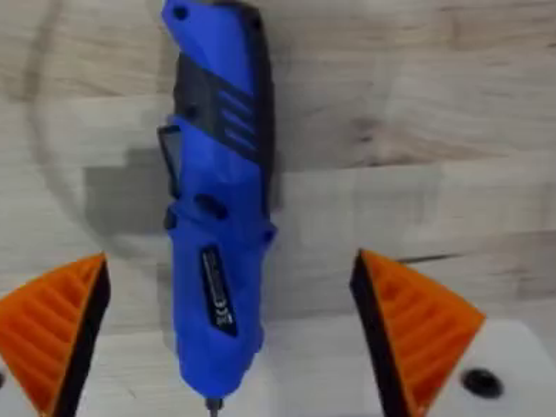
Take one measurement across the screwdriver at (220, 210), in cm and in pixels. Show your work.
Actual span: about 5.0 cm
Opposite edges: (167, 210), (269, 210)
Apparent span = 269 - 167 = 102 px
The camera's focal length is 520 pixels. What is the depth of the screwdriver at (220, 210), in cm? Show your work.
Distance from the camera = focal length * actual span / apparent span = 520 * 5.0 / 102 = 25.5 cm
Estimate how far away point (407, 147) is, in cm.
27.9
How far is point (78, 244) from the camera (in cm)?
28.7
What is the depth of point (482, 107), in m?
0.274
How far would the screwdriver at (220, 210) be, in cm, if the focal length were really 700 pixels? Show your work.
Distance from the camera = focal length * actual span / apparent span = 700 * 5.0 / 102 = 34.3 cm
